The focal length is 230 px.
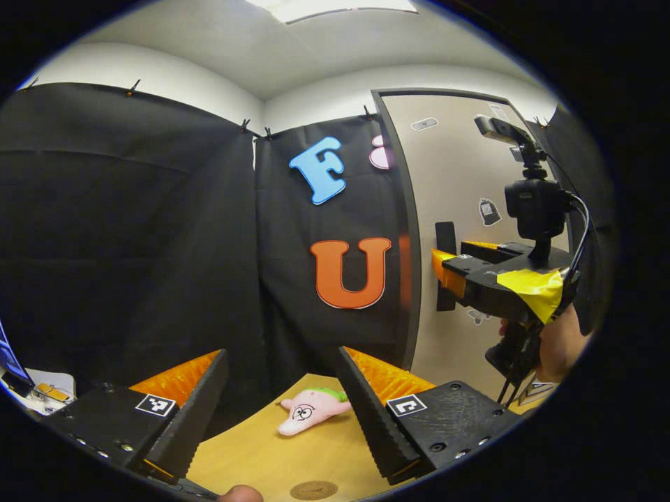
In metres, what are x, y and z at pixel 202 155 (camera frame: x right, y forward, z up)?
(-0.531, 0.736, 0.466)

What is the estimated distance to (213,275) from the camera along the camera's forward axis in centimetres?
76.3

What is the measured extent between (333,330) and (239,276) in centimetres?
46.9

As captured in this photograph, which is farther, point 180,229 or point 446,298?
point 180,229

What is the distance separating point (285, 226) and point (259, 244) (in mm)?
154

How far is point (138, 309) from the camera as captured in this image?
0.490m

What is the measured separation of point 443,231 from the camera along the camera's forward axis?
0.343 metres

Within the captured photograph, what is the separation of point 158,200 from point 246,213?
0.414m

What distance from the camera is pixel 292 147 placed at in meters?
1.010

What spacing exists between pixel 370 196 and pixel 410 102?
53.3 cm

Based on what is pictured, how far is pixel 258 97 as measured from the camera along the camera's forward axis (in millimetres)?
1642

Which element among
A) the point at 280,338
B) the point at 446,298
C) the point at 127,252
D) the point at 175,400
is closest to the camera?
the point at 175,400

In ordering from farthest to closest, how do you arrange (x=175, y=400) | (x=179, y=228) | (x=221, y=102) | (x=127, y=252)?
1. (x=221, y=102)
2. (x=179, y=228)
3. (x=127, y=252)
4. (x=175, y=400)

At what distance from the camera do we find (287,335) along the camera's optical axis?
3.040 feet

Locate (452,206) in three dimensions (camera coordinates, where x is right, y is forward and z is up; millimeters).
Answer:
(209, 345, 85)

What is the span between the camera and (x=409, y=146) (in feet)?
1.214

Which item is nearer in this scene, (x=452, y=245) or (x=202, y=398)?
(x=202, y=398)

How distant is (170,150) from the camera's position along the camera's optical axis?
0.592m

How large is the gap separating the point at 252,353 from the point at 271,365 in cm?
16.5

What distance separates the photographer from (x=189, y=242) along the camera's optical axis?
2.268 feet

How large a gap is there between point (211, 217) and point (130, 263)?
1.275 ft

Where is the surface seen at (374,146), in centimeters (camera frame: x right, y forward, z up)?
(20.9, 93.6, 55.2)

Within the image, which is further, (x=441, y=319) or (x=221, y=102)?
(x=221, y=102)
